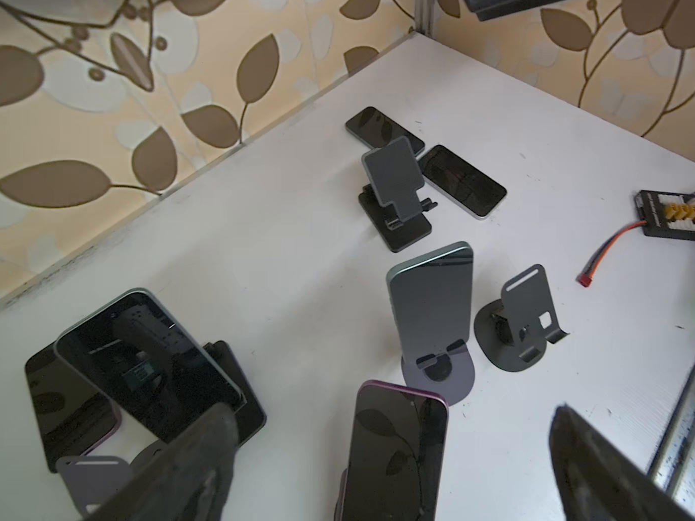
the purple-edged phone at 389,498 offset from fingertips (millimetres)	left 3 / down 194 / forward 80
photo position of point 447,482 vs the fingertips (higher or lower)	lower
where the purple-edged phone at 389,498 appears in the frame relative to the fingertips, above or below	below
